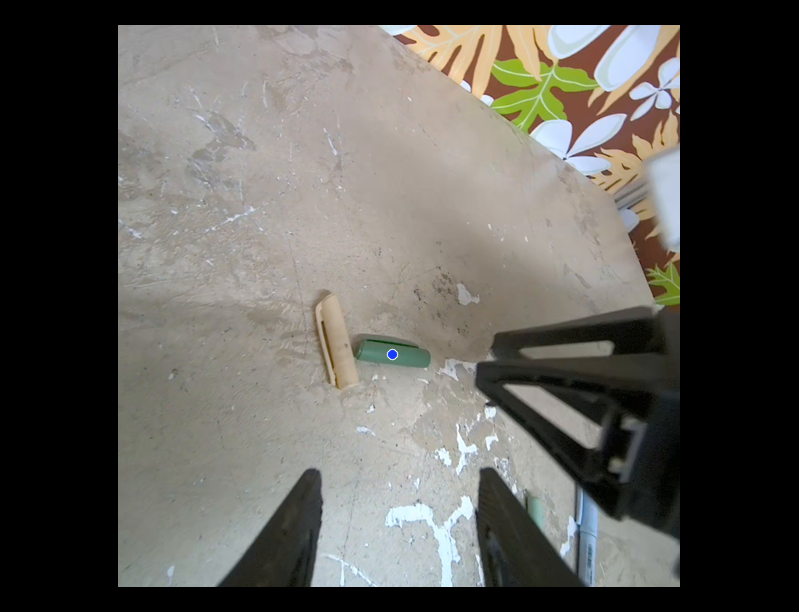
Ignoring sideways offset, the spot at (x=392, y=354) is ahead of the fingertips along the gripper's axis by 0.122 m.
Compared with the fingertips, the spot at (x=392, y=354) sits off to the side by 0.003 m left.
